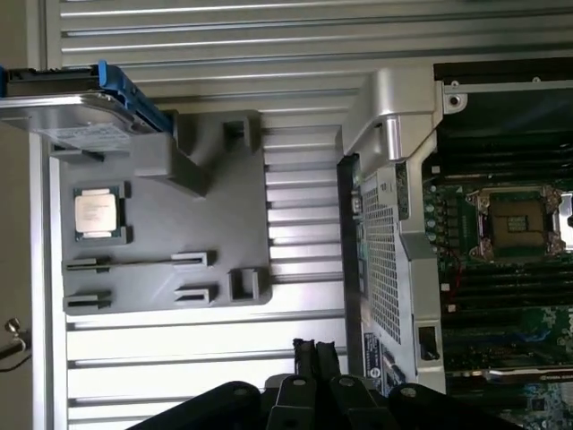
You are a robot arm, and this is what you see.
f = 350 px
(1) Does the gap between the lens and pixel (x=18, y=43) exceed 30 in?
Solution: No.
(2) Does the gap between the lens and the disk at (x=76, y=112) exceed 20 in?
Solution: No.
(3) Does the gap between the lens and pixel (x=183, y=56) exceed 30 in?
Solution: No.
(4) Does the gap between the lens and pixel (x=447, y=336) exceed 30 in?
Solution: No.
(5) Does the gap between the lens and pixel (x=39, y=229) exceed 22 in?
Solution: No.
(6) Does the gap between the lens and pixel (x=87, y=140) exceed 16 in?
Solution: No.
